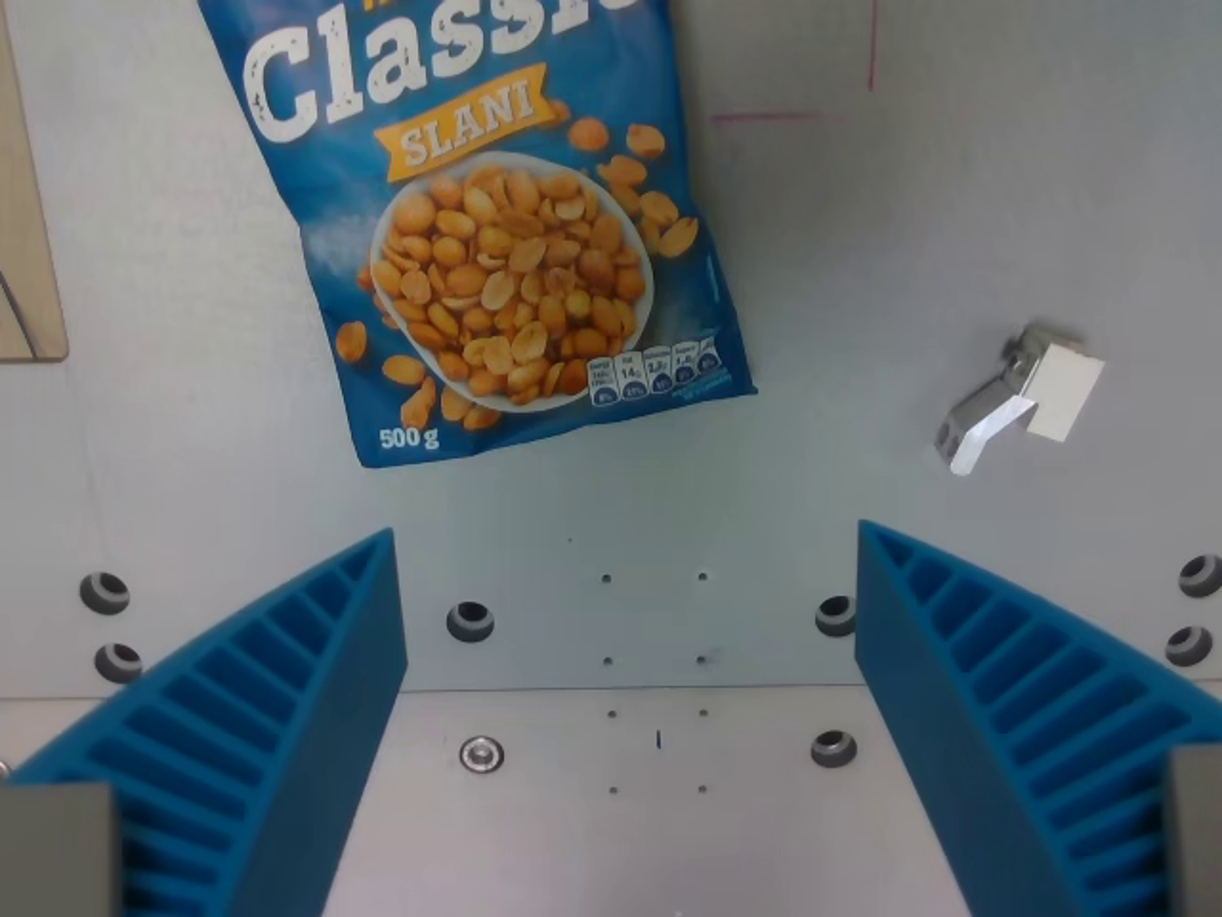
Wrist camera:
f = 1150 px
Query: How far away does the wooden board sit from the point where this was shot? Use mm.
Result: about 393 millimetres
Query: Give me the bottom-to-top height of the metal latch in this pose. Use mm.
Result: about 19 millimetres
